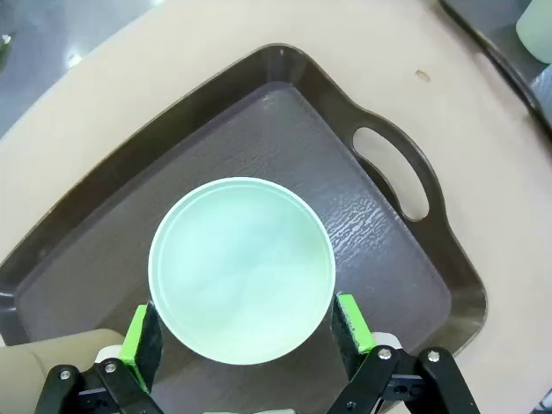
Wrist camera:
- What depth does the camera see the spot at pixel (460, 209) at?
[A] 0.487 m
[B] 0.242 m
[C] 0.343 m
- B
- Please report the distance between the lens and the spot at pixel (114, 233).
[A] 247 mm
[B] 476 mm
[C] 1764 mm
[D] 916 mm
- A
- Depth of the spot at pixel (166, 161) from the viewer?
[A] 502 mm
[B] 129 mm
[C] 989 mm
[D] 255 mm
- D
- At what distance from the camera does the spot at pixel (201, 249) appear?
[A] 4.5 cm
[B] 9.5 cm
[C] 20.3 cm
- C
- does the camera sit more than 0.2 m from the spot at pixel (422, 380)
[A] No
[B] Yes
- A
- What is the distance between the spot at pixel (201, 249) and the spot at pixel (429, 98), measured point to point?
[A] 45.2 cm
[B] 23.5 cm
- B
